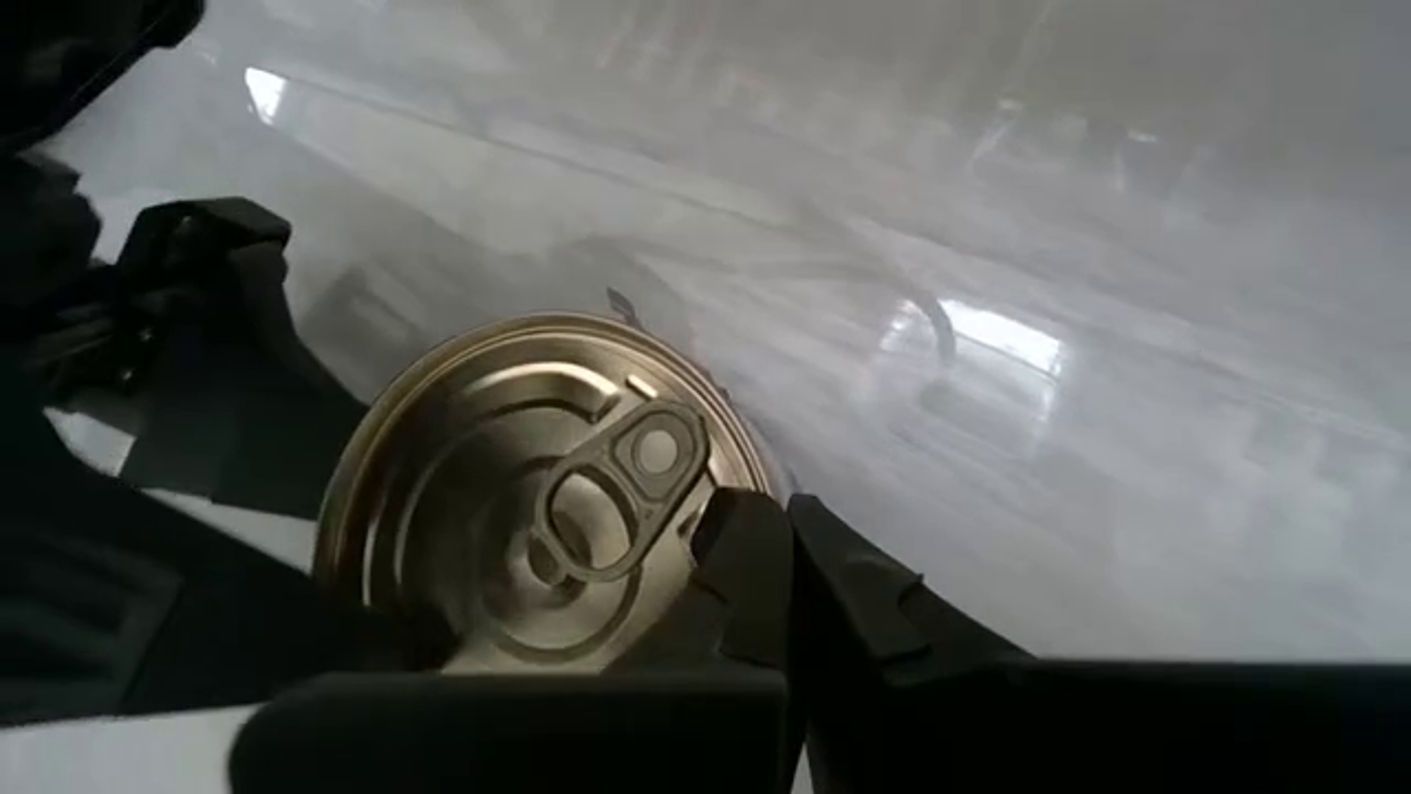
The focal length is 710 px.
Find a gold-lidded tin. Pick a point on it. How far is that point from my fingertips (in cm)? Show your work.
Where the fingertips would meet: at (782, 519), depth ≈ 10.9 cm
Gold-lidded tin: at (508, 521), depth ≈ 13.5 cm
Forward = object depth − fingertip depth = 13.5 − 10.9 = 2.6 cm
Right of the fingertips ≈ -5.0 cm
Down from the fingertips ≈ 0.5 cm
Straight-line distance = √(forward² + right² + down²) = √(2.6² + (-5.0)² + 0.5²) = 5.7 cm
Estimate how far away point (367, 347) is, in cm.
17.7
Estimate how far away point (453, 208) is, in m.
0.174
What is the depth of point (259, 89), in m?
0.205
